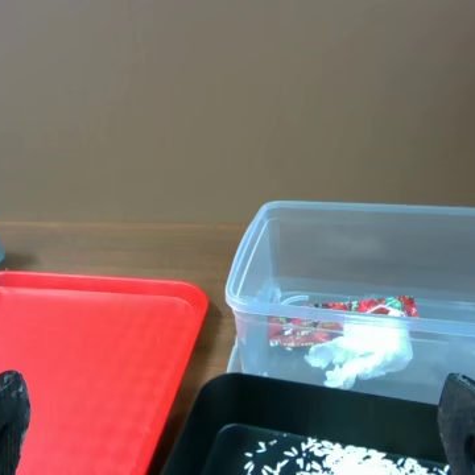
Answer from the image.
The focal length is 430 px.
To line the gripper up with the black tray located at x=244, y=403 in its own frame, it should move 0.7 cm to the right and 16.1 cm down.
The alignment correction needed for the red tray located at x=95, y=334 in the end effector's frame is 13.4 cm to the left and 18.4 cm down.
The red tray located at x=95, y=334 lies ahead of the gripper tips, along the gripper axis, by 26.0 cm.
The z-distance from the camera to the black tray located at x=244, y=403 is 30.1 cm.
